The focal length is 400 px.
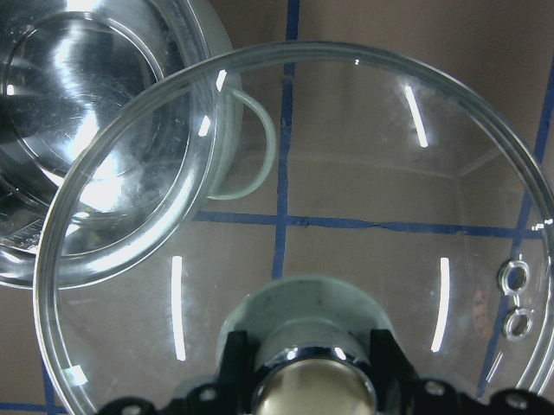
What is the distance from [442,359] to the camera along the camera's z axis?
0.425 m

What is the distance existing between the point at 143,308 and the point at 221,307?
0.075m

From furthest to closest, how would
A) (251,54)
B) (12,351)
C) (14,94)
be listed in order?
1. (12,351)
2. (14,94)
3. (251,54)

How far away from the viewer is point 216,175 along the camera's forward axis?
0.260 m

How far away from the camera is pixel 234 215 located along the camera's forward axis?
0.393 metres

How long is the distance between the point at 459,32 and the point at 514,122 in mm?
98

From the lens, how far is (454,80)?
0.579ft

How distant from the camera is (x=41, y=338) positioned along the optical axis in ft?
0.594

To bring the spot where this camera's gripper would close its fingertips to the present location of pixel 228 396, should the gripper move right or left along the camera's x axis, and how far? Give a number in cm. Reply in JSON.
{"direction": "left", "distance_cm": 2.5}

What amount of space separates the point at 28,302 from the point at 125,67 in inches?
10.70

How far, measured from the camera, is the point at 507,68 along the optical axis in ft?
1.171

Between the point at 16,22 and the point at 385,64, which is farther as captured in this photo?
the point at 16,22

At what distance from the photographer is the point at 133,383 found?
0.386 m

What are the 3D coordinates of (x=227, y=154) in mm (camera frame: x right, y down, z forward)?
(-33, -35, 261)

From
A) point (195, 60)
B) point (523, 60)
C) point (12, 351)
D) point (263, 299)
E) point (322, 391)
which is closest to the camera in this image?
point (322, 391)

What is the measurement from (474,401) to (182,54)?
0.224 meters

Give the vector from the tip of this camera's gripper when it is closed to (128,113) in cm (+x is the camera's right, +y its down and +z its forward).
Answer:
(-7.8, -9.9, 1.8)

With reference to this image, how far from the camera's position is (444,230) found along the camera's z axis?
399 mm

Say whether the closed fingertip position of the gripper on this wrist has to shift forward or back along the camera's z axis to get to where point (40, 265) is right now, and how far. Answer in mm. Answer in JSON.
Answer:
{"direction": "forward", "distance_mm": 21}

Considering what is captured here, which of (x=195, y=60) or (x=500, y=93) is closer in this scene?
(x=195, y=60)

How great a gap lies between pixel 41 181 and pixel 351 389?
32.2 cm

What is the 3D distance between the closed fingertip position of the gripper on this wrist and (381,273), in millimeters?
266

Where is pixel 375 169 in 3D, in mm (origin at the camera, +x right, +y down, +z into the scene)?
(91, -37, 381)

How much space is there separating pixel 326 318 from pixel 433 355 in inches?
13.34

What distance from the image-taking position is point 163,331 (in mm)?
397

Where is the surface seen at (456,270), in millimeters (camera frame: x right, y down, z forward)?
(180, 64, 408)

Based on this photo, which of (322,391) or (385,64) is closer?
(322,391)
